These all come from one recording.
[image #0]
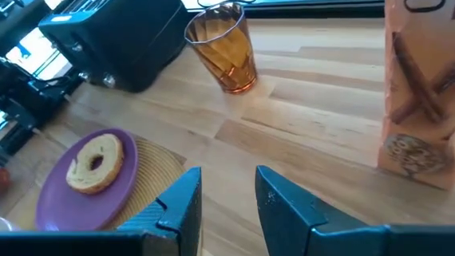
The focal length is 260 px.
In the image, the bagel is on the left.
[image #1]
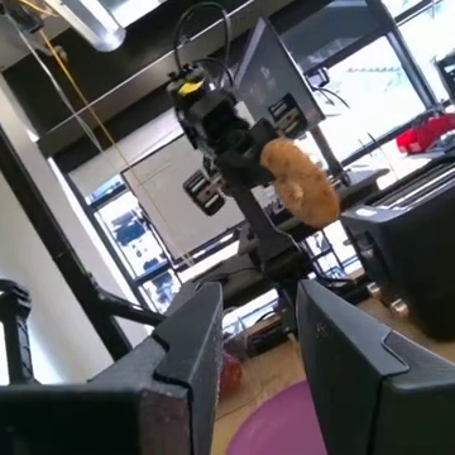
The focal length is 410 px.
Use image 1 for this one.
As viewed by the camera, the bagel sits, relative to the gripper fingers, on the right.
